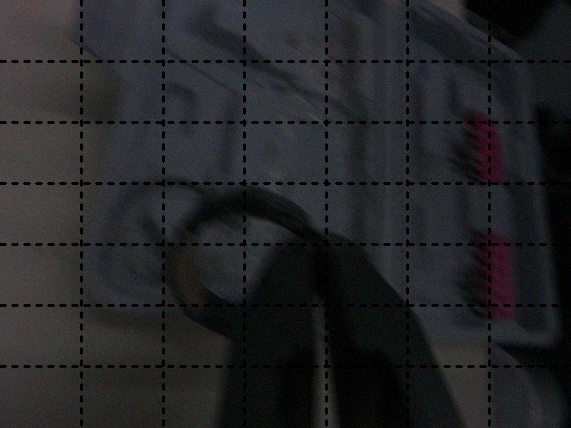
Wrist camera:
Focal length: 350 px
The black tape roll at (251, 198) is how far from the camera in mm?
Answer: 89
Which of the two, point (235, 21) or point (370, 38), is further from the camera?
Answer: point (370, 38)
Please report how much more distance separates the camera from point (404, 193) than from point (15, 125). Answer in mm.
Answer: 43
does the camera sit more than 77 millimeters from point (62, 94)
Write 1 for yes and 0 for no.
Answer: 1
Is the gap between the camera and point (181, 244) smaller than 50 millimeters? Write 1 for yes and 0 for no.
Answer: 0
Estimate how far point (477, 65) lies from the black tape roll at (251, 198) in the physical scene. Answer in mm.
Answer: 235
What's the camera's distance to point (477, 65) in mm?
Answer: 245
